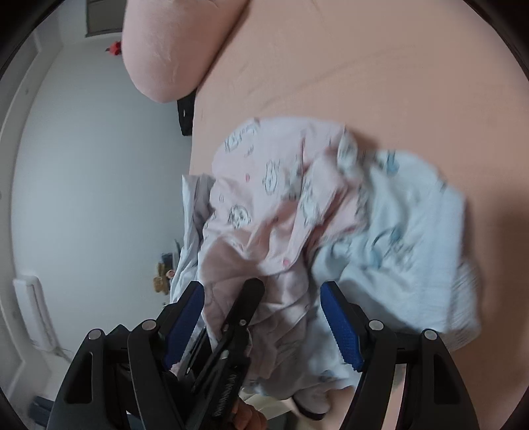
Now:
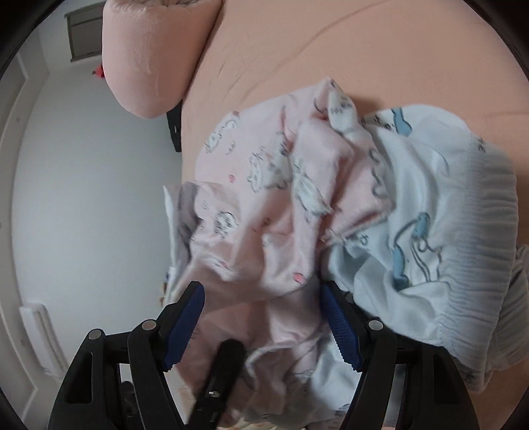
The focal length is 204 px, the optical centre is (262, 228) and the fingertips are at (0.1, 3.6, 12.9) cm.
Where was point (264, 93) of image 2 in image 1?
[285, 108]
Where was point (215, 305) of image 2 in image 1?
[227, 275]
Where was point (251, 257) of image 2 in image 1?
[260, 243]
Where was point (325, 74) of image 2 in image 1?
[339, 107]
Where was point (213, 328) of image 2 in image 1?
[221, 295]
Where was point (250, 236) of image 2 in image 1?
[262, 229]
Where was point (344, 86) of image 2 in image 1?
[352, 121]
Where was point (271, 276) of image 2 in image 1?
[269, 258]
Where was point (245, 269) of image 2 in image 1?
[255, 252]
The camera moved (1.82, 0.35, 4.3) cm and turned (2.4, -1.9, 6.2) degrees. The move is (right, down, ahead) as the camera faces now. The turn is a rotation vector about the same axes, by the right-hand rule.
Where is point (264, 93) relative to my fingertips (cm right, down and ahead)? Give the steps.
Match in image 1: (285, 108)
Lens distortion: too large to triangulate
Depth: about 20.3 cm
Right of the camera: about 0.3 cm
Down from the camera: about -16.0 cm
Offset = (right, down, depth) - fingertips = (0.3, -16.0, 20.3) - (0.1, 3.6, 12.9) = (0.2, -19.6, 7.4) cm
Between the fingers? no
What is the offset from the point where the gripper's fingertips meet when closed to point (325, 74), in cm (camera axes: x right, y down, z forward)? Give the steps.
Match in image 1: (339, 107)
Lens distortion: too large to triangulate
Depth: about 12.2 cm
Right of the camera: about 5.0 cm
Down from the camera: about -12.2 cm
Offset = (right, down, depth) - fingertips = (5.0, -12.2, 12.2) - (0.1, 3.6, 12.9) = (4.9, -15.8, -0.7) cm
Between the fingers? no
